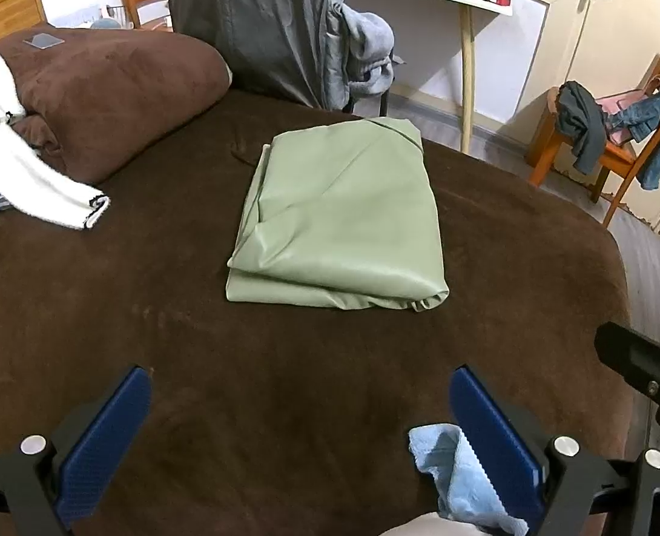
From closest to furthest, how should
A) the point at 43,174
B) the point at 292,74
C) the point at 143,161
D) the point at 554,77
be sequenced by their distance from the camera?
the point at 43,174 → the point at 143,161 → the point at 292,74 → the point at 554,77

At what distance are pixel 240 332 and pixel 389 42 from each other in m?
0.611

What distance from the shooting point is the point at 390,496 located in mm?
325

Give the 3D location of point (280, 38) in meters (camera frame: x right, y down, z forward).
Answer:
(-0.091, -0.464, 0.644)

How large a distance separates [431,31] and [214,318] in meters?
1.602

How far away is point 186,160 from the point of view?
63.0cm

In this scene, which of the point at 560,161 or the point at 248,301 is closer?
the point at 248,301

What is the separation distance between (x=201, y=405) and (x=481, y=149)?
1630 millimetres

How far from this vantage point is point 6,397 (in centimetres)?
32.6

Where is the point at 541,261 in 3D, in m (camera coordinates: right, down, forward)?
(0.337, -0.008, 0.521)

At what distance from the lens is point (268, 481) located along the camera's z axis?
328 mm

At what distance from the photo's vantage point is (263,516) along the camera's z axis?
0.304 m

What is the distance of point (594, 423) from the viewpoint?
362 mm

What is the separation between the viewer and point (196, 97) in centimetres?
66.9

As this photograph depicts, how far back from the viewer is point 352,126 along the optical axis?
57.7 cm

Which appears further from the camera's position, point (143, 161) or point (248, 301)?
point (143, 161)

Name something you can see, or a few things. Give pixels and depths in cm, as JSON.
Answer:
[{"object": "brown pillow", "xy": [111, 86], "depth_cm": 52.8}, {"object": "brown bed cover", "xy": [111, 347], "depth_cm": 40.0}, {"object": "folded pale green garment", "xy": [345, 220], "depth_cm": 46.8}]

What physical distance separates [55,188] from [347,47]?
618mm
